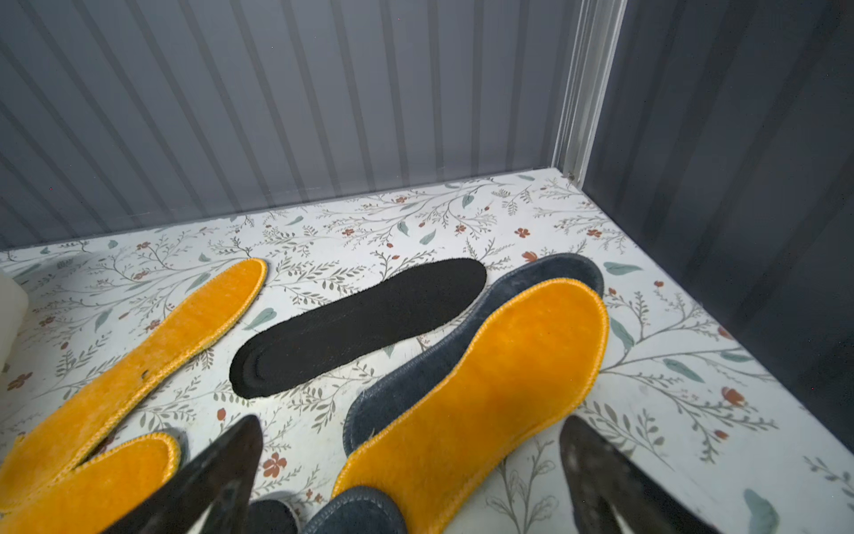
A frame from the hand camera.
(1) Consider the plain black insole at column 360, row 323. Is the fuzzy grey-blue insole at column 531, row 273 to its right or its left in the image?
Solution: right
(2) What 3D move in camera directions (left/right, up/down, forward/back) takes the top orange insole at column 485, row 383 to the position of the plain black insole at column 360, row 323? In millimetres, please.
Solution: left 96 mm, up 27 mm, forward 60 mm
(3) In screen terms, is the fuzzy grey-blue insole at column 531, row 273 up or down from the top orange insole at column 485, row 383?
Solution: up
